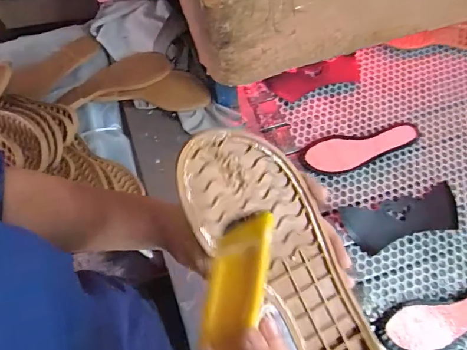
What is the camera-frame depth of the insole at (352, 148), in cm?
74.8
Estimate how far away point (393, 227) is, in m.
0.686
